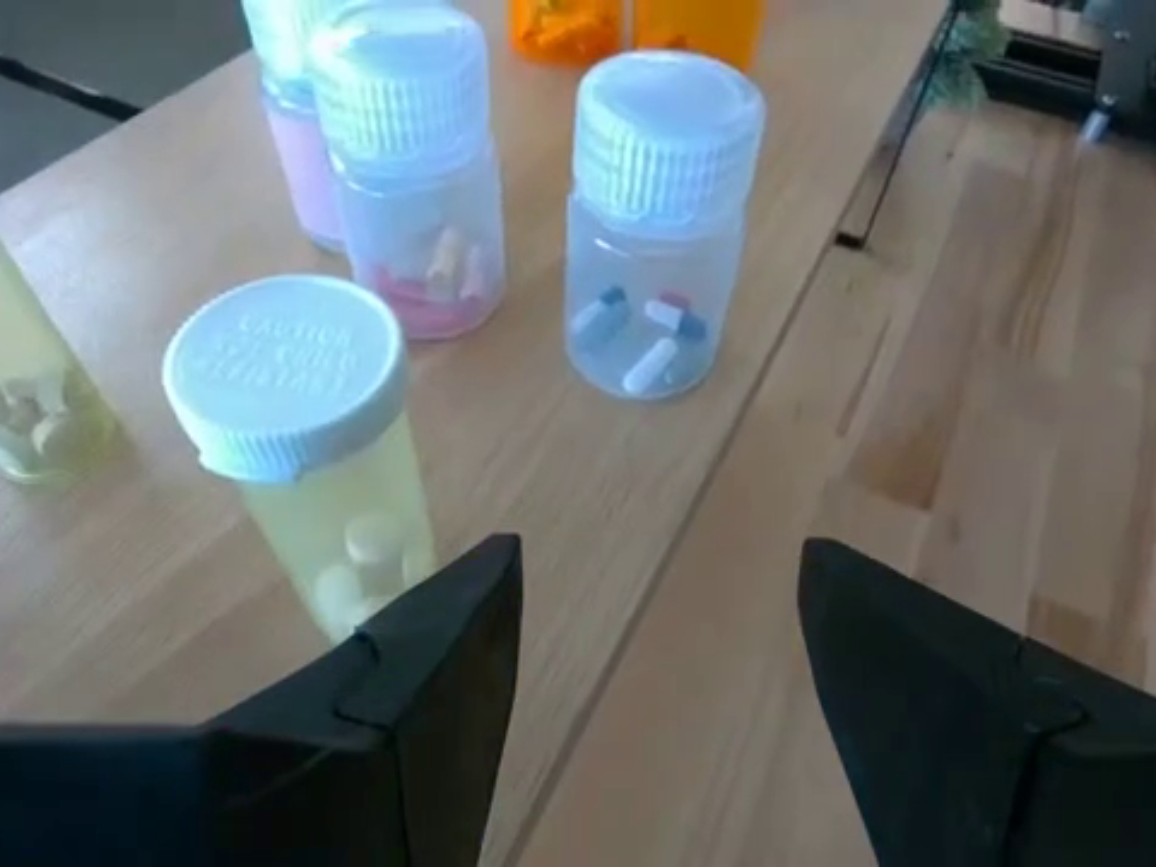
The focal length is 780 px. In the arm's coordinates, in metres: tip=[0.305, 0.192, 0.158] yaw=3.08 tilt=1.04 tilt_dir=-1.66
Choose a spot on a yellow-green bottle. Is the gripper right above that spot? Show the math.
Yellow-green bottle: pixel (304, 451)
Where the gripper would land: (619, 855)
Offset right in the image ~ -0.044 m
Offset up in the image ~ -0.002 m
Image right, in the arm's axes = (cos(yaw), sin(yaw)) = (cos(3.08), sin(3.08)) = (-0.998, 0.062)
Image up, in the arm's axes = (-sin(yaw), cos(yaw)) = (-0.062, -0.998)
Move = offset right * image right + offset up * image up = -0.044 * (-0.998, 0.062) + (-0.002) * (-0.062, -0.998) = (0.044, -0.001) m
Target = tip + move = (0.305, 0.192) + (0.044, -0.001) = (0.349, 0.191) m
Length of the move = sqrt(0.044**2 + (-0.001)**2) = 0.044 m
Lined up (within 0.02 m)? 0.044 >= 0.02, so no
